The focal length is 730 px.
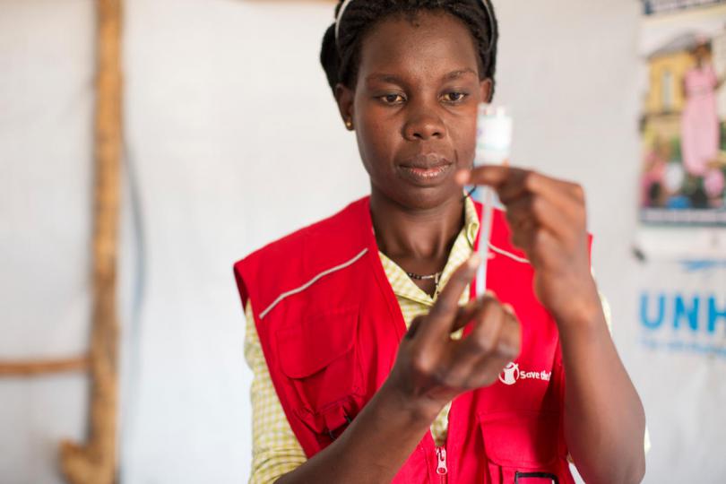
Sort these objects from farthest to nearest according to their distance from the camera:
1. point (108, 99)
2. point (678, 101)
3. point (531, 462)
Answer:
point (108, 99) → point (678, 101) → point (531, 462)

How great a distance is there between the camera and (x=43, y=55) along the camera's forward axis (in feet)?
7.23

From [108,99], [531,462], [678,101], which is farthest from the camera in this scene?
[108,99]

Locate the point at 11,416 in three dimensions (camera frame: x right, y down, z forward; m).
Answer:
(-1.09, 0.54, 2.25)

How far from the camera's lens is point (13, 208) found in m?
2.22

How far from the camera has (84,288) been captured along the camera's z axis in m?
2.28

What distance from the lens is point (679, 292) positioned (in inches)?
67.8

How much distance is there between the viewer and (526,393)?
931 mm

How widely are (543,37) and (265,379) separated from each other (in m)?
1.31

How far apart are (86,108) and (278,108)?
60cm

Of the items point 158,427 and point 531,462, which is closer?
point 531,462

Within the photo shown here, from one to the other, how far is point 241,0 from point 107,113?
0.52 meters

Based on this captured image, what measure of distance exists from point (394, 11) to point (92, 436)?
179cm

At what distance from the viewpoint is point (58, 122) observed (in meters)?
2.23

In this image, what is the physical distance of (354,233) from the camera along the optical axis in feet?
3.57

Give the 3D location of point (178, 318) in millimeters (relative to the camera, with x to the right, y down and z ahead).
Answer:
(-557, 232, 2195)

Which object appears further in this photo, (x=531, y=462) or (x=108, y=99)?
(x=108, y=99)

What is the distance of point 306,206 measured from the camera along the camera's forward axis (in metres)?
2.18

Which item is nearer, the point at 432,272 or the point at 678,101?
the point at 432,272

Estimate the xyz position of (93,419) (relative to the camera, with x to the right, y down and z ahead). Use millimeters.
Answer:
(-830, 546, 2236)

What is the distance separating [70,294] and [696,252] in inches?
70.9

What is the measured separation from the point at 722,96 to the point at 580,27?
39 centimetres

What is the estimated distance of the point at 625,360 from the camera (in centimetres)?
179
